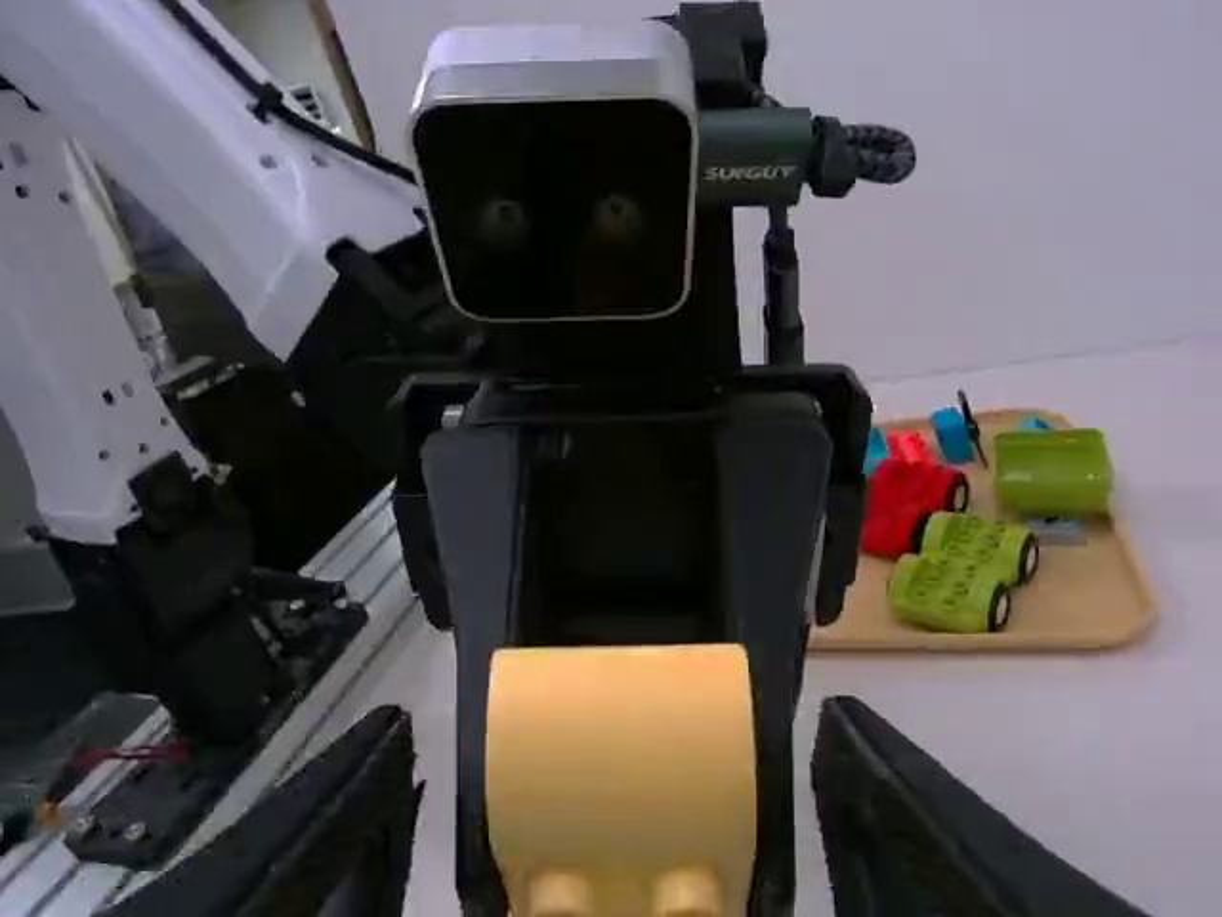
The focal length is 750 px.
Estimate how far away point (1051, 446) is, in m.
0.486
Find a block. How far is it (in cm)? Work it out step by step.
Pixel: (621, 765)
Edge pixels: (485, 780), (755, 780)
Size in pixels = 755 - 485 = 270 px
True size: about 3.1 cm
Depth = focal length * true size / size in pixels = 750 * 3.1 / 270 = 8.6 cm
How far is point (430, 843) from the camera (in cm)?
39.1
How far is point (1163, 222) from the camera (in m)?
0.614
